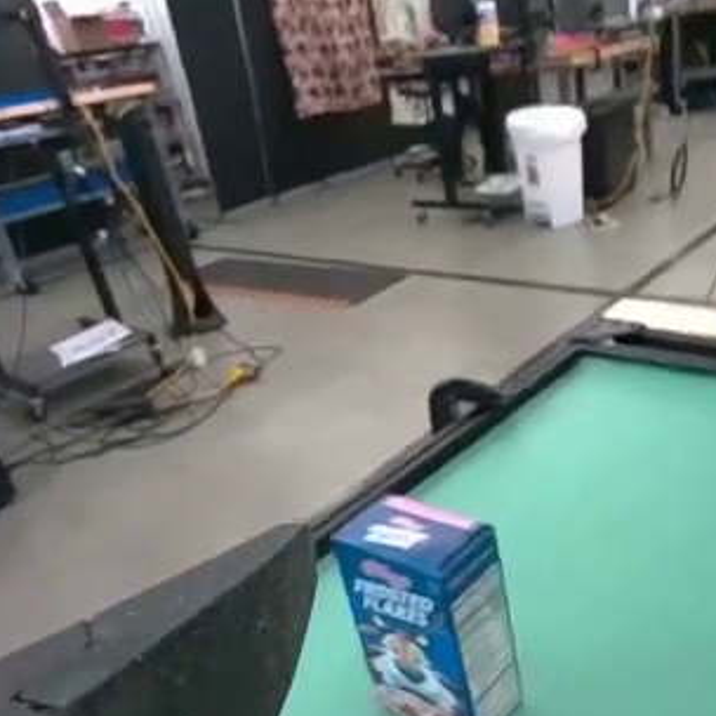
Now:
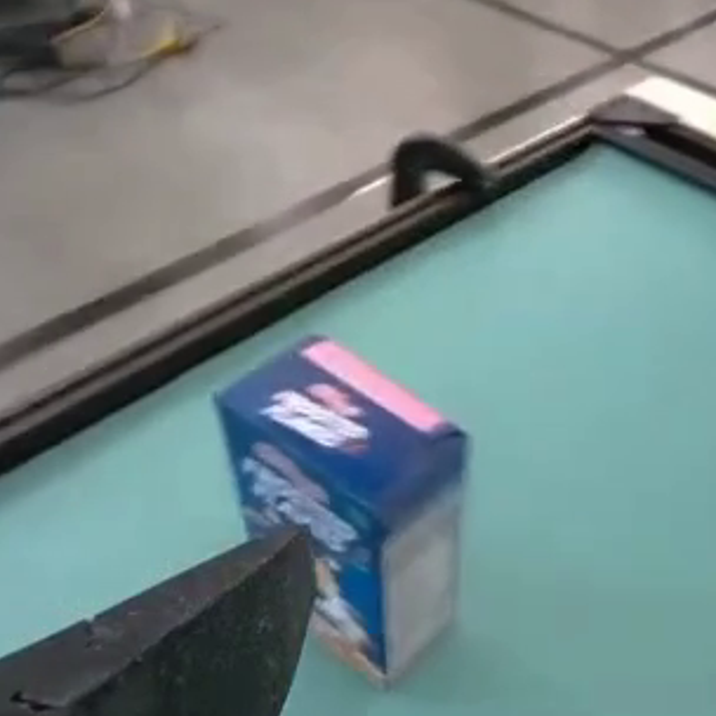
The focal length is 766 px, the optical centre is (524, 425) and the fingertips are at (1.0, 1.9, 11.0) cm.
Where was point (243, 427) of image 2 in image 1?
[352, 553]
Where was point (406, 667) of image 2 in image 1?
out of view
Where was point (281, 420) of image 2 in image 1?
[375, 540]
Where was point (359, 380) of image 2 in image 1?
[420, 510]
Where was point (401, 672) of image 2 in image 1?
out of view
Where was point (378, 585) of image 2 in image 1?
[456, 644]
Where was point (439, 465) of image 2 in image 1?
[480, 547]
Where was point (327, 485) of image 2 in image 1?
[409, 572]
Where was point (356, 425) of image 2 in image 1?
[422, 533]
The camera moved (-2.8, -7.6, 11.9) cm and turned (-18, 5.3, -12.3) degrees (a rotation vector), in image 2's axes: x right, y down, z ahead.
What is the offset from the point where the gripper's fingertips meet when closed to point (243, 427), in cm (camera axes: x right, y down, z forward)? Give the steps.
In image 1: (352, 553)
Lens distortion: small
Without the rotation = (352, 553) rotated by (18, -5.3, 12.3) degrees = (277, 263)
Shift in y = 263 - 427 = -164 px
Pixels from centre = 263 - 425 = -162 px
Depth = (focal length * move down - pixels from centre * move ahead) / shift = (766 * (-7.6) - (-162) * 11.9) / (-164) = (-5821.6 - (-1927.8)) / (-164) = -3893.8 / (-164) = 23.7 cm
Right of the camera = (x - centre x) * depth / focal length = (243 - 524) * 23.7 / 766 = -8.7 cm
Down from the camera = (y - centre y) * depth / focal length = (427 - 425) * 23.7 / 766 = 0.1 cm
From the fingertips = (right, down, depth) - fingertips = (-8.7, 0.1, 23.7) - (1.0, 1.9, 11.0) = (-9.7, -1.8, 12.7) cm
Is that point where the fingertips would close? no
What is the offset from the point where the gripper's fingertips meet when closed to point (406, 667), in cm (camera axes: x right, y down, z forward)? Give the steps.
In image 1: out of view, so can't triangulate
Depth by eye ~ 30.6 cm
Right of the camera = (x - centre x) * depth / focal length = (406 - 524) * 30.6 / 766 = -4.7 cm
Down from the camera = (y - centre y) * depth / focal length = (667 - 425) * 30.6 / 766 = 9.7 cm
From the fingertips = (right, down, depth) - fingertips = (-4.7, 9.7, 30.6) - (1.0, 1.9, 11.0) = (-5.7, 7.8, 19.6) cm
Is that point where the fingertips would close? no
